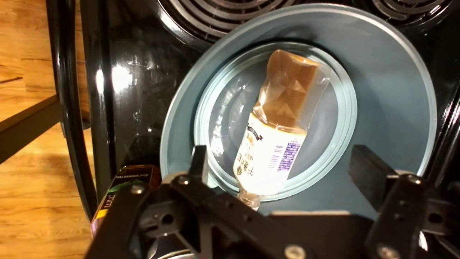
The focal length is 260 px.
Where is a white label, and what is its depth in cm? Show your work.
Location: (270, 146)
Edges: (250, 193), (276, 129)
Size in the image = sqrt((276 - 250)^2 + (193 - 129)^2) = 69 px
Actual size ≈ 8.3 cm
Depth = focal length * actual size / size in the image = 260 * 8.3 / 69 = 31.3 cm
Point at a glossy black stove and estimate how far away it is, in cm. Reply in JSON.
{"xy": [146, 44], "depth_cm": 33.1}
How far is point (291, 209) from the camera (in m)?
0.363
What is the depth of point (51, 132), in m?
1.238
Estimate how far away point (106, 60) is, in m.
0.330
